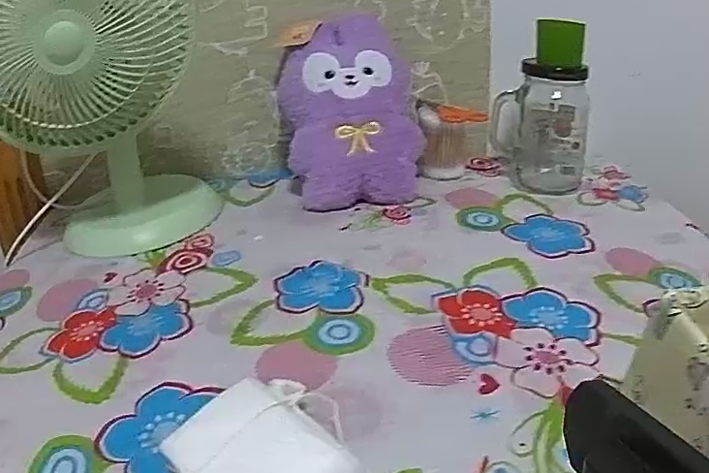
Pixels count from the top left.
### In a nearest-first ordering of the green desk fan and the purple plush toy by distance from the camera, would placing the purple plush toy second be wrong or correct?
correct

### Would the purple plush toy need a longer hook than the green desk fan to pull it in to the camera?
yes

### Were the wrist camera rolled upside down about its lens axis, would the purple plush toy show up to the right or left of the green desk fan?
left

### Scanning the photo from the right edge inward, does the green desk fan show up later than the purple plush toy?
yes

